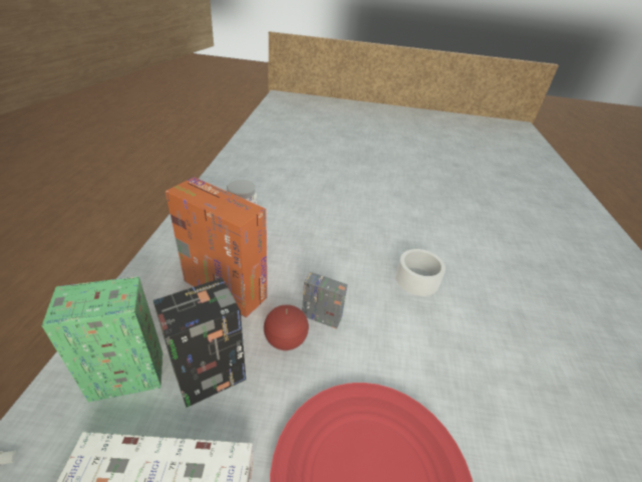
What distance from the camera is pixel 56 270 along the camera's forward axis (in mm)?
1565

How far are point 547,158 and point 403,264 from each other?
0.96 m

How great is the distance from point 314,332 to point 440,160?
0.86 metres

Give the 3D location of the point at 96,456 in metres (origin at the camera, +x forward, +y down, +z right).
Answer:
(0.425, 0.246, -0.256)

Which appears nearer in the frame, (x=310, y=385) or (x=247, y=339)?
(x=310, y=385)

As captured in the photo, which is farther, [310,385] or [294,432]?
[310,385]

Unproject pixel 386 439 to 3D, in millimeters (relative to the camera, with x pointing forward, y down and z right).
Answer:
(522, 279, 92)

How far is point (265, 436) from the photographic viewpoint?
1.694 ft

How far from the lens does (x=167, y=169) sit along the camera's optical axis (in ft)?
7.56

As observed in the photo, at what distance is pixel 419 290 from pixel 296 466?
39.9 cm

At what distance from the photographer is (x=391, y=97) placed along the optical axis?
1.67 meters

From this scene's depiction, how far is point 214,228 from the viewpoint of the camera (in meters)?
0.58

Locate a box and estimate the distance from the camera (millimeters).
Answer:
[203, 339], 472 millimeters

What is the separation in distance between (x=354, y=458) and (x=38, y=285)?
5.078 ft

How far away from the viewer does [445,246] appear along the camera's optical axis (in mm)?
889

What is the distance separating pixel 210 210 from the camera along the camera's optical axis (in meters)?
0.57

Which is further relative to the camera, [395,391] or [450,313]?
[450,313]

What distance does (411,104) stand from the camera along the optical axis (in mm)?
1673
